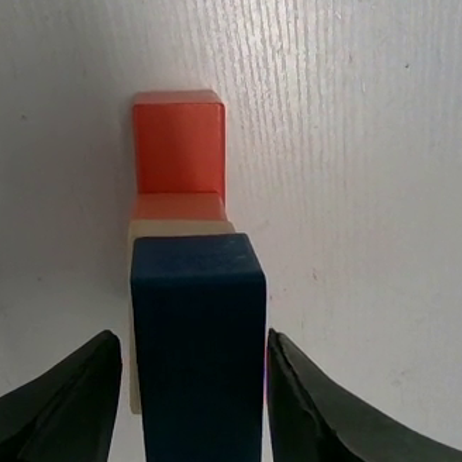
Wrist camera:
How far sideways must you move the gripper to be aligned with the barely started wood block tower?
Right: 0.002 m
